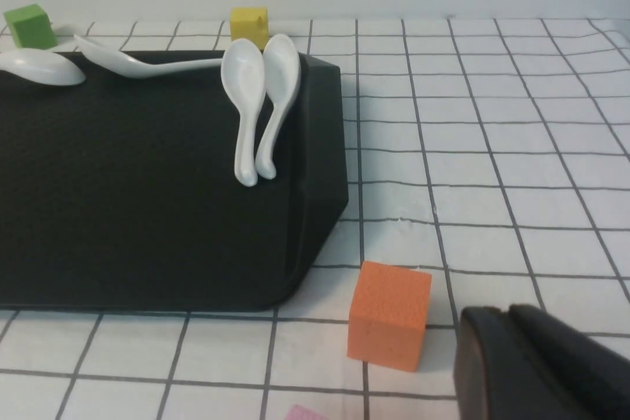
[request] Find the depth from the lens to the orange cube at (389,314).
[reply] About 234 millimeters.
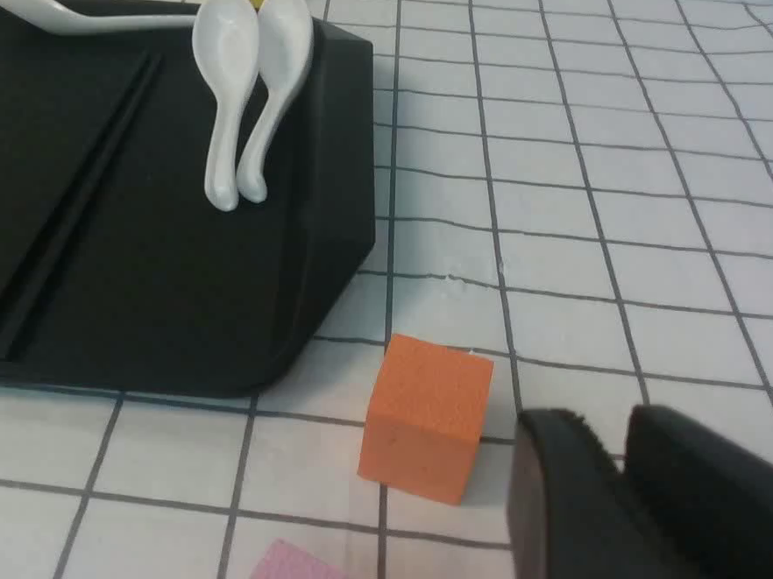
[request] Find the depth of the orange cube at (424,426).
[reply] About 232 millimeters.
